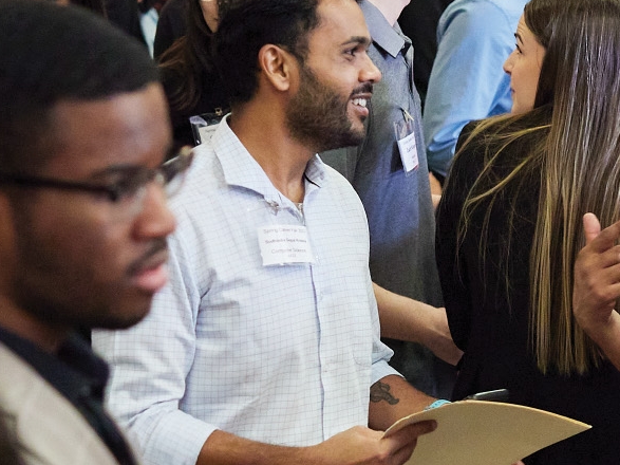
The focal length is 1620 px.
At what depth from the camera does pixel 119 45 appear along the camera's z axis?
4.40 feet

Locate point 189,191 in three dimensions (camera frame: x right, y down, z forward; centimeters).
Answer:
(-16, -5, 220)

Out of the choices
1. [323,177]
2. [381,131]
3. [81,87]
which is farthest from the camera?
[381,131]

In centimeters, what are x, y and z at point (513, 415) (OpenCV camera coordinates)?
(26, 23, 206)

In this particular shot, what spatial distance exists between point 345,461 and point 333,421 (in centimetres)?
22

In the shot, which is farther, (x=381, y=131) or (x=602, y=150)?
(x=381, y=131)

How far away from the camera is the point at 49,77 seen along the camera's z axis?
4.24 ft

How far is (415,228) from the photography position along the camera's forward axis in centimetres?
325

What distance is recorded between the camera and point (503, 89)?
3838 millimetres

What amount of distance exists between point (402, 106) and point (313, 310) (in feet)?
3.72

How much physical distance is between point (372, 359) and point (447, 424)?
15.3 inches

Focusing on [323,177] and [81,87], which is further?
[323,177]

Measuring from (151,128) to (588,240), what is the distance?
42.4 inches

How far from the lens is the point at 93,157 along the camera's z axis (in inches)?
51.0

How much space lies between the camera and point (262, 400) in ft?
7.14

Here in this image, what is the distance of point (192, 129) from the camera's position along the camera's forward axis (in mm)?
3583

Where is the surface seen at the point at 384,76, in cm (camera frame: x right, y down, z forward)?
(15, -31, 327)

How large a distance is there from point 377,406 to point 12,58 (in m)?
1.36

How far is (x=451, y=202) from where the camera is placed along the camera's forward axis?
2.77 meters

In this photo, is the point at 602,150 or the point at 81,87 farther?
the point at 602,150

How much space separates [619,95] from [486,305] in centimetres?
42

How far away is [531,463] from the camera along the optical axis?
266 cm

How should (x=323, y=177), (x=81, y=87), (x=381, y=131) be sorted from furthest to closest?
(x=381, y=131), (x=323, y=177), (x=81, y=87)
